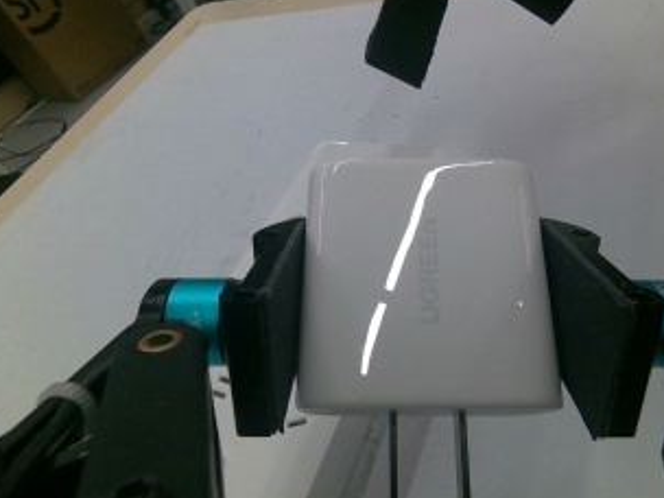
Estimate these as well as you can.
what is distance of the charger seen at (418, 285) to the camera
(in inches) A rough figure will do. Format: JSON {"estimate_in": 3}
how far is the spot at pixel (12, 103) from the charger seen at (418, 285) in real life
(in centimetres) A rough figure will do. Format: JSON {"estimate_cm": 317}
